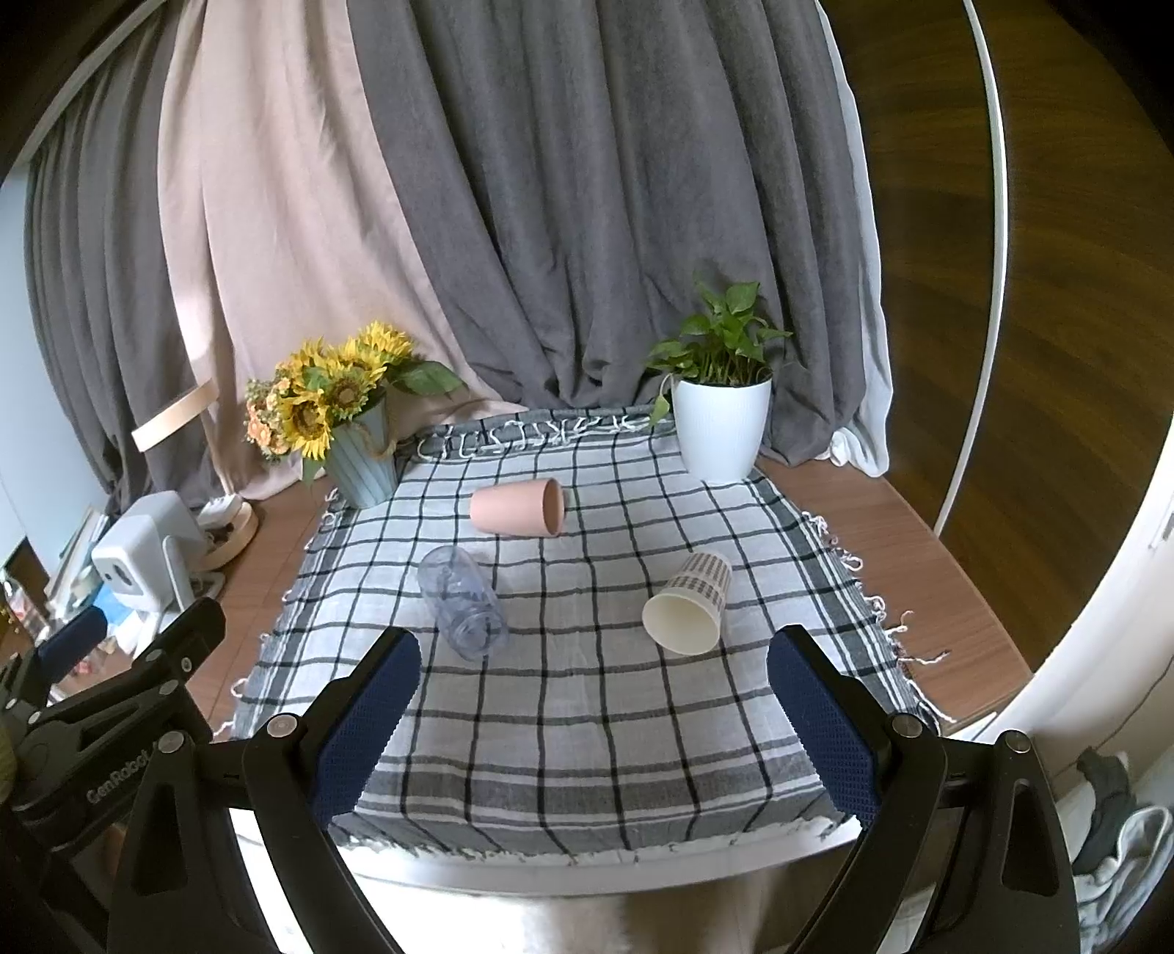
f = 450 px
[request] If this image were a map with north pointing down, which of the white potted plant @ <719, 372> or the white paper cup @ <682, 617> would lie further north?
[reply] the white paper cup
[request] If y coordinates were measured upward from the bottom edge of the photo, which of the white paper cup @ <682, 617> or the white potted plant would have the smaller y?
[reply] the white paper cup
